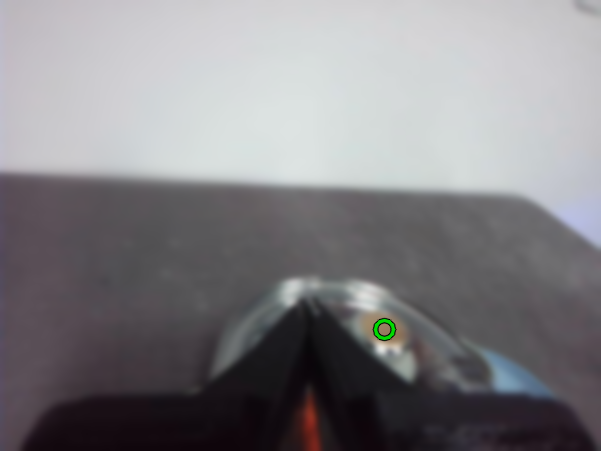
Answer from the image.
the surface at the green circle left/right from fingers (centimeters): right 5.7
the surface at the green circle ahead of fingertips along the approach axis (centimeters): 15.3
